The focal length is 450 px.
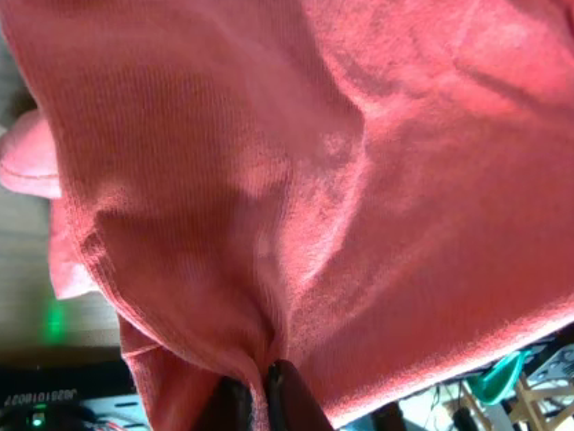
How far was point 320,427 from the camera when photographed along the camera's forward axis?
0.064 metres

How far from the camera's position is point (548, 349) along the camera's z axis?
0.385 metres

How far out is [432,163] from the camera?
0.630ft

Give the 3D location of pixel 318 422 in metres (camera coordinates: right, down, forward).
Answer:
(0.005, 0.031, 0.066)

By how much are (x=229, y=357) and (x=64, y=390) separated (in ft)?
0.863

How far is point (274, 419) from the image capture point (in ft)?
0.232

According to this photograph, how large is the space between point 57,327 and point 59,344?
0.022 meters

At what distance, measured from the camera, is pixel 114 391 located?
302mm

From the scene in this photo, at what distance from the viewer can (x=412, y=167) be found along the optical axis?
18.9 cm

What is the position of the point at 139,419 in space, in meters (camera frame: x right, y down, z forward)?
(-0.105, 0.145, 0.308)

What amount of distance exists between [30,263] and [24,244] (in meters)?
0.015

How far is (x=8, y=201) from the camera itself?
0.198 meters

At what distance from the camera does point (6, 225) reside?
0.207m

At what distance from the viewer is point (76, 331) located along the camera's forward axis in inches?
11.00

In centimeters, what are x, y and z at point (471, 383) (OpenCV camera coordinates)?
(16.9, 15.5, 41.7)
